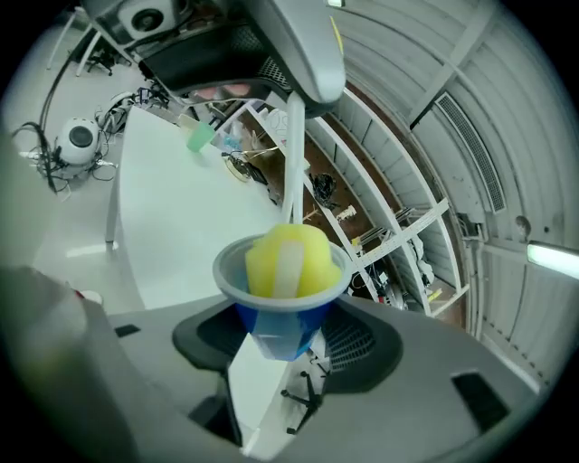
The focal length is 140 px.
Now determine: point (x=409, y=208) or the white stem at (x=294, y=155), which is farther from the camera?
From the camera's viewpoint, the farther of point (x=409, y=208) and the white stem at (x=294, y=155) is point (x=409, y=208).
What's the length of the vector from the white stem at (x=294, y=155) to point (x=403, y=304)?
Measured point to point, the white stem at (x=294, y=155) and point (x=403, y=304) are 1.72 m apart.
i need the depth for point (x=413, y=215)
The distance between the lens and point (x=413, y=215) is 1.30 m.
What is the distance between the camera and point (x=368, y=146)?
Point (x=368, y=146) appears at a camera distance of 1.36 m.
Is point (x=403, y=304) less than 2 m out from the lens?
Yep.
